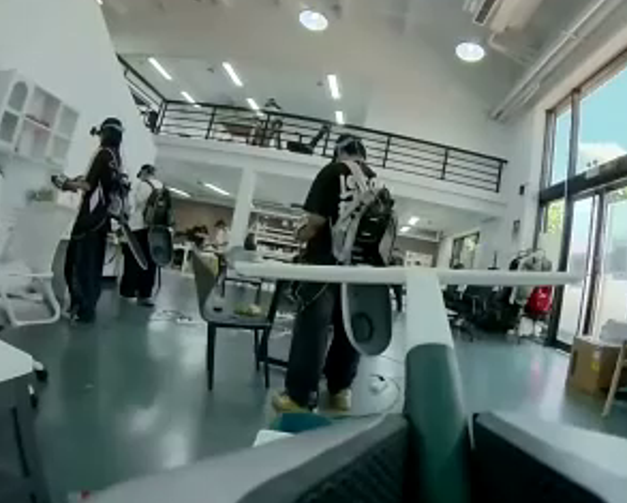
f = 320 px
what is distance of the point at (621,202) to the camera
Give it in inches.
102.9 in.
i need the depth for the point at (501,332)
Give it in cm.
440.0 cm.
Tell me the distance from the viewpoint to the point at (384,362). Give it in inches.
104.6 in.
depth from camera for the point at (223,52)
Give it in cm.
694.2 cm.
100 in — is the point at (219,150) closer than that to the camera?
No.
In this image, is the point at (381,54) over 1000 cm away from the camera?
No.
